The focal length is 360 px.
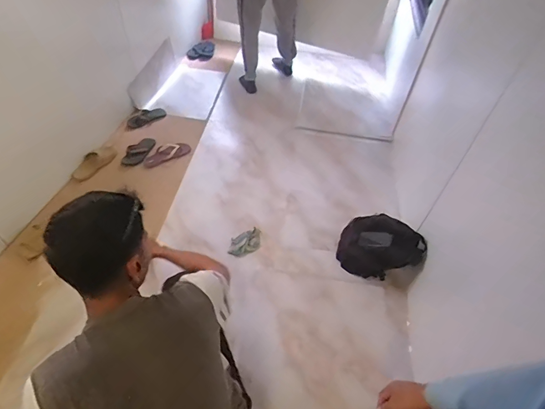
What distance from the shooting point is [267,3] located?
260.8 centimetres

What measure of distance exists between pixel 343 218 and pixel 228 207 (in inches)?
25.39

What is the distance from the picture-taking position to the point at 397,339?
1545mm

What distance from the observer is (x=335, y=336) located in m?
1.549

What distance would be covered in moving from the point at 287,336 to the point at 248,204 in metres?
0.855

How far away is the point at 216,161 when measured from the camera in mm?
2216

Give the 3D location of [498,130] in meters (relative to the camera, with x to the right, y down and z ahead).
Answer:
(0.700, -0.229, 1.127)

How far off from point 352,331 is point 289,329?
0.273 meters

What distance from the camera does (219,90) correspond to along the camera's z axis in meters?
2.831

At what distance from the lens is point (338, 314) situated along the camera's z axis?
1609 millimetres

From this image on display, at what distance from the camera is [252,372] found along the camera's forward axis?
1.376 meters

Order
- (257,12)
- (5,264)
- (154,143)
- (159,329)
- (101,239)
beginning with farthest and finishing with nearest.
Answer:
(257,12), (154,143), (5,264), (159,329), (101,239)

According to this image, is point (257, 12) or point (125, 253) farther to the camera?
point (257, 12)

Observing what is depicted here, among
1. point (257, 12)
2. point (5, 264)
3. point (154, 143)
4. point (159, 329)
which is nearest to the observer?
point (159, 329)

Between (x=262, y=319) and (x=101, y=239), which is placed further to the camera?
(x=262, y=319)

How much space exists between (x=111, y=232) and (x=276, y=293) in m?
1.021

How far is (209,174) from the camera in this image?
6.681ft

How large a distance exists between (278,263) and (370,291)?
468 millimetres

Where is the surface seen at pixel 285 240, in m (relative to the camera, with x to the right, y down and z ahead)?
(0.070, 0.189, 1.921)

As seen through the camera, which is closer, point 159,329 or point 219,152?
point 159,329

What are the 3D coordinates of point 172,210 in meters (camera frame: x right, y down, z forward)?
(-0.524, 0.032, 1.895)

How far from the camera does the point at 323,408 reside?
1.335 meters
